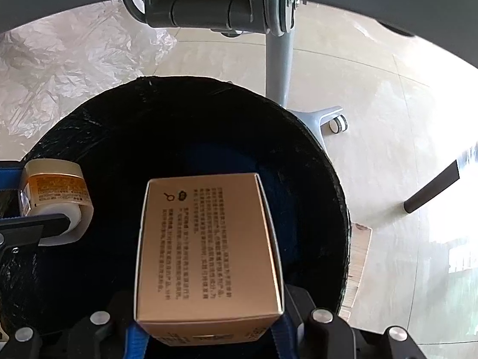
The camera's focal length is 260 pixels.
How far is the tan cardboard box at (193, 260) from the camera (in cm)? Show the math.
True size: about 4.5 cm
Endpoints: (136, 264), (279, 256)
Size in pixels = sqrt((279 - 136)^2 + (264 - 256)^2) = 143 px
Distance from the camera = focal length * true size / size in pixels = 260 * 4.5 / 143 = 8.2 cm
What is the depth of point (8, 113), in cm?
28.0
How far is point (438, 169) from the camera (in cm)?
76.4
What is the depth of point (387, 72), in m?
0.937
